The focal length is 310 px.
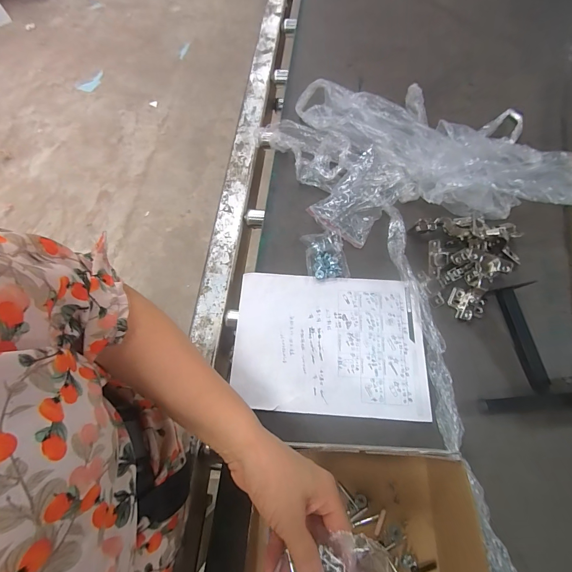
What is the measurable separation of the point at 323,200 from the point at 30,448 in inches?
19.58

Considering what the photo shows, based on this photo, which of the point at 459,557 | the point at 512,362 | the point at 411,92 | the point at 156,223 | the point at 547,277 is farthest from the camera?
the point at 156,223

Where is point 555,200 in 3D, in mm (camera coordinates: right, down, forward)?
(422, -134, 479)

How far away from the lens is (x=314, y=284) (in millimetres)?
505

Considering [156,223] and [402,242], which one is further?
[156,223]

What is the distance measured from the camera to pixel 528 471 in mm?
401

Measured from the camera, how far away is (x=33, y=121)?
2.11 metres

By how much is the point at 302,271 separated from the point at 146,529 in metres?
0.37

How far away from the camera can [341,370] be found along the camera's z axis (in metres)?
0.45

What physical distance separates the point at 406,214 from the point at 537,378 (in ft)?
1.08

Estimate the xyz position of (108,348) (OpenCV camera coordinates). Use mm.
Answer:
(-153, 54, 263)

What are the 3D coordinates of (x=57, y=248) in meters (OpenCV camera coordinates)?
(-0.185, -0.030, 0.247)

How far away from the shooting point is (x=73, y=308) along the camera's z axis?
0.22m

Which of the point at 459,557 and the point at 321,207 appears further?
the point at 321,207

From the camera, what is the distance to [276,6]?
87.4 cm

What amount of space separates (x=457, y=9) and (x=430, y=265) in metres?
0.76

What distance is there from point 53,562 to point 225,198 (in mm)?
537

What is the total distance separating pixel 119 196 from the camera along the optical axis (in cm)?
175.7

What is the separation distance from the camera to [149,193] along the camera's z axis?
173.7 cm

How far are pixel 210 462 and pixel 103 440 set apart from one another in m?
0.27

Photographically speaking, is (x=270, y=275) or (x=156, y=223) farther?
(x=156, y=223)

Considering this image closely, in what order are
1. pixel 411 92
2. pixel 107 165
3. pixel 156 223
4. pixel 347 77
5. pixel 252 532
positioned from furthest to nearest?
1. pixel 107 165
2. pixel 156 223
3. pixel 347 77
4. pixel 411 92
5. pixel 252 532

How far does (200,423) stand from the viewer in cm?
26.8
